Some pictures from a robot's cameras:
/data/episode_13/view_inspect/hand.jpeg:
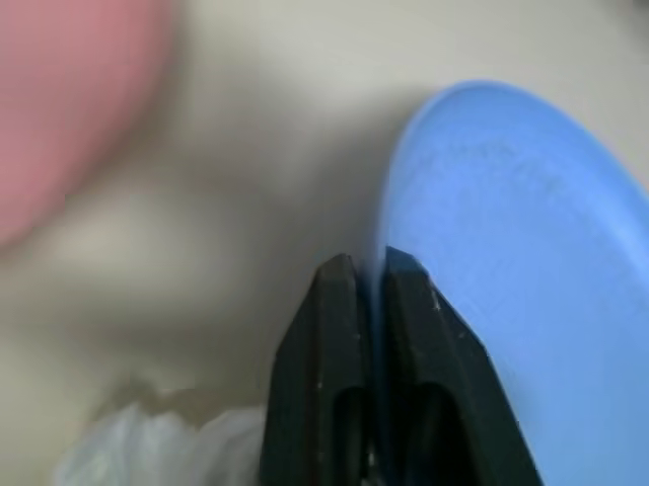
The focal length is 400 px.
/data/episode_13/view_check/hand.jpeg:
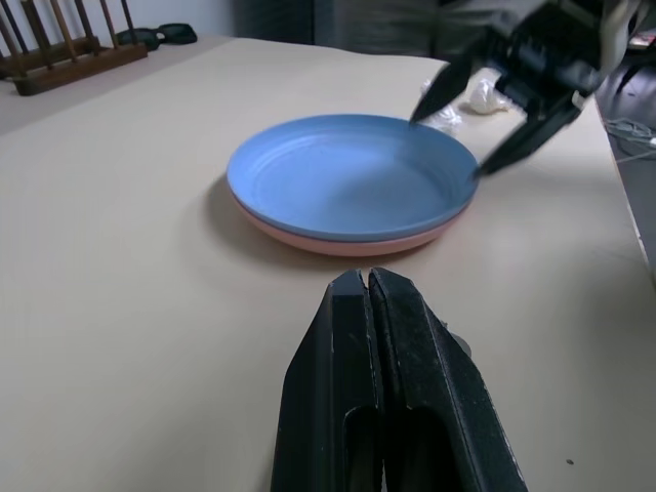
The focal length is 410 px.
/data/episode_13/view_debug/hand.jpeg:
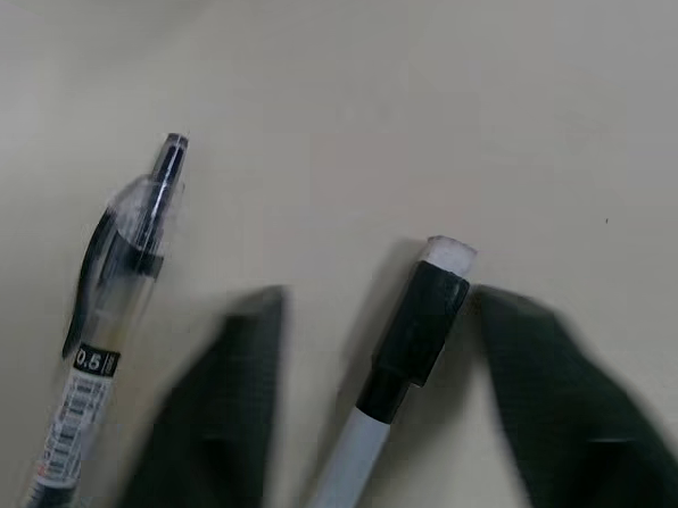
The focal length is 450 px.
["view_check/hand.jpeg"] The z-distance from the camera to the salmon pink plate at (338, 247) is 24.2cm.
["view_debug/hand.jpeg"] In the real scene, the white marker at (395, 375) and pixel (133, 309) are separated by 5.4cm, point to point.
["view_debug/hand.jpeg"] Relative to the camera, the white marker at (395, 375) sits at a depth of 8.7cm.
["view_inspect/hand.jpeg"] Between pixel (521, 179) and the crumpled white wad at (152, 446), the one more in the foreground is the crumpled white wad at (152, 446).
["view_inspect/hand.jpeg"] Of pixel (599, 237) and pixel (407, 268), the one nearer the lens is pixel (407, 268).
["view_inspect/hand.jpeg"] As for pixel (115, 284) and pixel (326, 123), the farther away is pixel (326, 123).
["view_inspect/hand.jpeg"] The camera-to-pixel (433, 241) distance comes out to 12.7cm.
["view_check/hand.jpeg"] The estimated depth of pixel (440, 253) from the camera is 27.4cm.
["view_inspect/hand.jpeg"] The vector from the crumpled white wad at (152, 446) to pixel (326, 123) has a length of 11.5cm.
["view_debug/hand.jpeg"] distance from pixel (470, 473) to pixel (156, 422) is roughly 5.9cm
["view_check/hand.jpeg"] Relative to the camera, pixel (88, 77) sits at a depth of 57.5cm.
